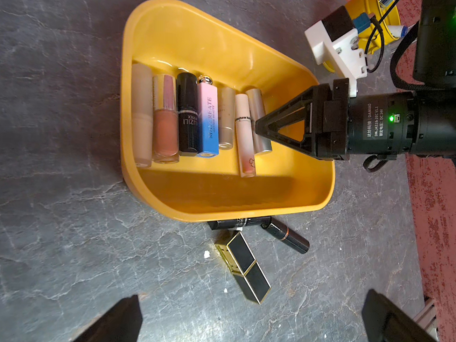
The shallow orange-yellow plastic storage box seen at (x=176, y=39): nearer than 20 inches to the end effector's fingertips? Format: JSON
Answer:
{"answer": true}
